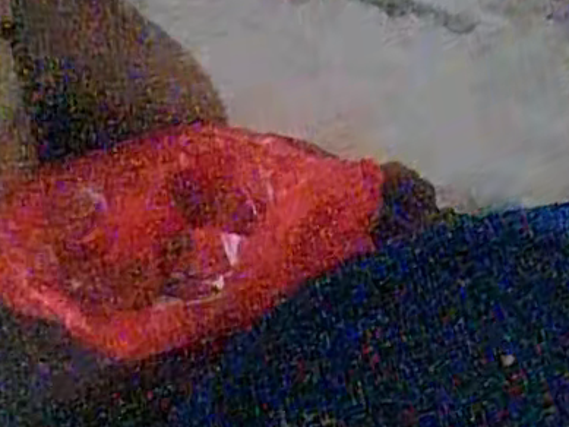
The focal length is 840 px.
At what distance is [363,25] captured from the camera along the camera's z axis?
1.967ft

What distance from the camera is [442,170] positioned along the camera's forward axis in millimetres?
664

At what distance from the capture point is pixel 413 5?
1.878 feet

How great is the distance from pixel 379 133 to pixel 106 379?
279 millimetres

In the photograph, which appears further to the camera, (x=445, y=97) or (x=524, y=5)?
(x=445, y=97)

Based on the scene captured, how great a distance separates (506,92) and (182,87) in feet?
0.764

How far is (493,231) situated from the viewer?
1.894 feet

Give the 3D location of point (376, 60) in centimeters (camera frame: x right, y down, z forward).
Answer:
(6.8, -11.3, 62.0)

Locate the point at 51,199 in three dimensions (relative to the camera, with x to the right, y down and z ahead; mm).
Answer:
(-164, -10, 602)

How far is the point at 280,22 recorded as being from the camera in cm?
63.1

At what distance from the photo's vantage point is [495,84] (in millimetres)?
601

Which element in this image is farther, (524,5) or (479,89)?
(479,89)

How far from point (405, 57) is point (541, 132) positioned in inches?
4.42

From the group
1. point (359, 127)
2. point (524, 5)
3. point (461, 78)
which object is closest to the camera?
point (524, 5)

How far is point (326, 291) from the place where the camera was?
1.826ft

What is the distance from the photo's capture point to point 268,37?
2.095 feet

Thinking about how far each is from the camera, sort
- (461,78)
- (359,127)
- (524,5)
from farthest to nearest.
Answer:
(359,127), (461,78), (524,5)

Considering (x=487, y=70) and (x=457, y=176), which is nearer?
(x=487, y=70)

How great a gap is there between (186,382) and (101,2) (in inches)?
11.10

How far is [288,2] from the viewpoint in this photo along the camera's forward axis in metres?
0.617

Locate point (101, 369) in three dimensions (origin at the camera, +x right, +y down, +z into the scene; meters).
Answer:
(-0.121, 0.103, 0.562)

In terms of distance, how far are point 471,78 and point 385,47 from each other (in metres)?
0.066

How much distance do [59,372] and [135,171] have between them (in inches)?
6.00
